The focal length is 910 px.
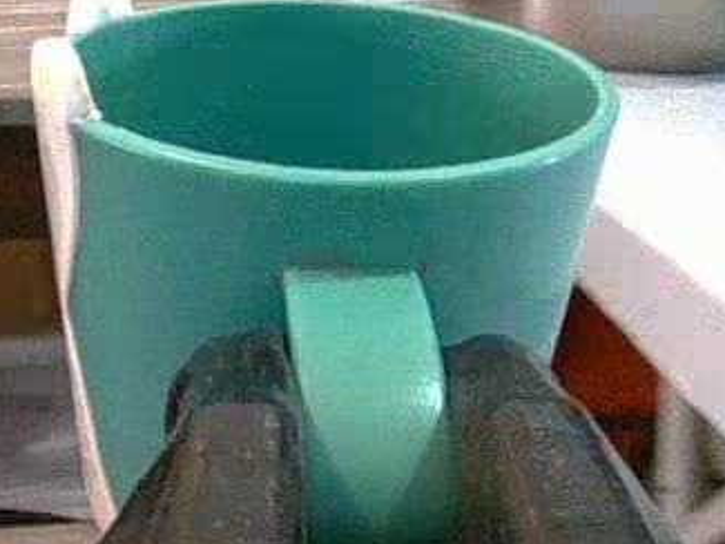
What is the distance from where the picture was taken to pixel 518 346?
92mm

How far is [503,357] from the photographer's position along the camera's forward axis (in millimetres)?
88

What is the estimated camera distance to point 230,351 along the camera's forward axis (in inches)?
3.40

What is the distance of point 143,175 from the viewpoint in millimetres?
98

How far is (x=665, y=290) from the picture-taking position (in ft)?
1.129

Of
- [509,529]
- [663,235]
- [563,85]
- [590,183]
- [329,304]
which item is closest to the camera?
[509,529]

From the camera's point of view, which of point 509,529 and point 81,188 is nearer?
point 509,529

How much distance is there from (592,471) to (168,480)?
3.1 cm

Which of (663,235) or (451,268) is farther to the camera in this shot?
(663,235)

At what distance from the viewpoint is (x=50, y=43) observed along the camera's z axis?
110 mm

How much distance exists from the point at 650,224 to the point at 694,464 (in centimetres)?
43.3

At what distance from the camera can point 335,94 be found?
0.167m

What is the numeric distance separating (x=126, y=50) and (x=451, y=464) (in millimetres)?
96

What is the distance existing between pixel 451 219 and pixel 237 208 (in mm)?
22

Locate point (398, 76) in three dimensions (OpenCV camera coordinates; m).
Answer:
(0.006, -0.034, 0.163)

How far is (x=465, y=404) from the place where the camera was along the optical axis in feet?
0.267

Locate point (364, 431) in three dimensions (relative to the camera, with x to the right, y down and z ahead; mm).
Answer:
(0, 14, 80)

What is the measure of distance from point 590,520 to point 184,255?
0.055m

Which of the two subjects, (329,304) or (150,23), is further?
(150,23)

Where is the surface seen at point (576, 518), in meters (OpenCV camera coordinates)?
(0.015, 0.017, 0.064)

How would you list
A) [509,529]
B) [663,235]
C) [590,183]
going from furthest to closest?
[663,235] > [590,183] > [509,529]

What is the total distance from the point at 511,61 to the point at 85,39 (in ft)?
0.217

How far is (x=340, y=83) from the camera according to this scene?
166 mm
